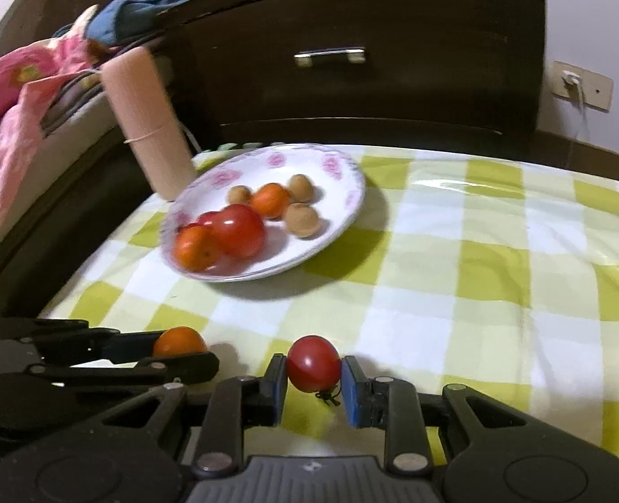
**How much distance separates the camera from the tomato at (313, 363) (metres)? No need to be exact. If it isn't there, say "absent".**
0.14

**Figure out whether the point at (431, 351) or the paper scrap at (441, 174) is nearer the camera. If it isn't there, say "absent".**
absent

